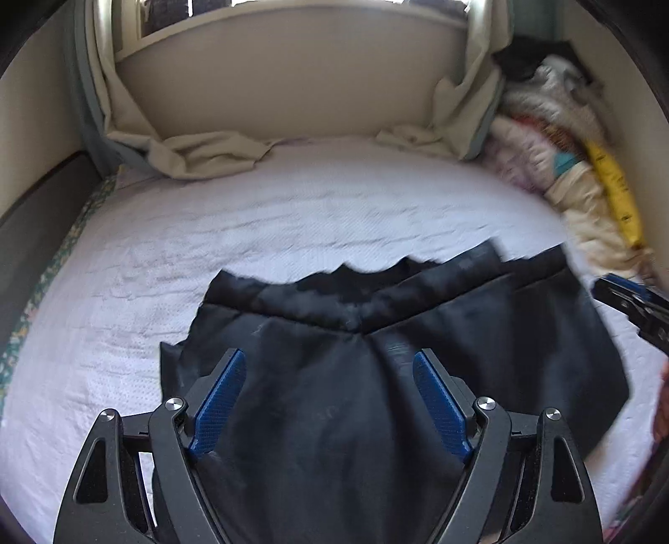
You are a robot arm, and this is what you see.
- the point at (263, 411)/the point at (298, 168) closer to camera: the point at (263, 411)
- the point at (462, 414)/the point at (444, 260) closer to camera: the point at (462, 414)
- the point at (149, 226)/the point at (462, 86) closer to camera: the point at (149, 226)
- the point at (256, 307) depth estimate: 25.1 cm
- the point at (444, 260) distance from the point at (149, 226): 59.1 cm
